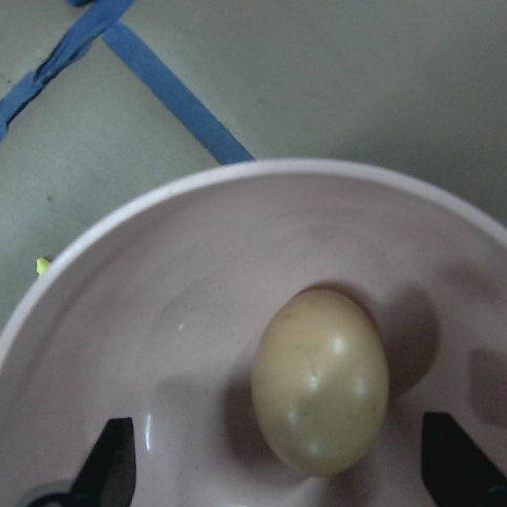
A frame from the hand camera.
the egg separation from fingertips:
3.1 centimeters
